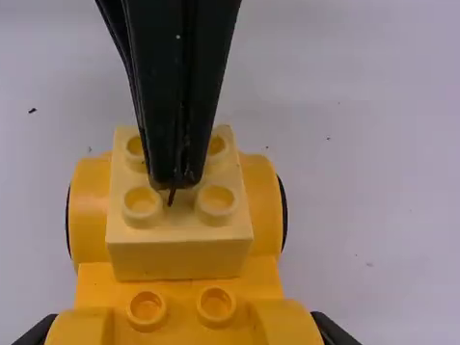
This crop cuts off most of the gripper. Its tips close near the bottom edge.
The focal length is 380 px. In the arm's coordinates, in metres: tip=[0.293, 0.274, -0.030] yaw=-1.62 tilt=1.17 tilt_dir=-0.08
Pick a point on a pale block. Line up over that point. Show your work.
Pale block: pixel (178, 263)
Where the gripper would land: (190, 335)
Offset right in the picture ≈ -0.003 m
Offset up in the picture ≈ 0.010 m
Picture right, in the arm's axes = (cos(yaw), sin(yaw)) = (cos(-1.62), sin(-1.62)) = (-0.049, -0.999)
Picture up, in the arm's axes = (-sin(yaw), cos(yaw)) = (0.999, -0.049)
Move = offset right × picture right + offset up × picture up = -0.003 × (-0.049, -0.999) + 0.010 × (0.999, -0.049) = (0.010, 0.003) m
New position = tip + move = (0.293, 0.274) + (0.010, 0.003) = (0.303, 0.277) m
Distance to move = √(0.010² + 0.003²) = 0.010 m
Already lined up (within 0.02 m)? 0.010 < 0.02, so yes
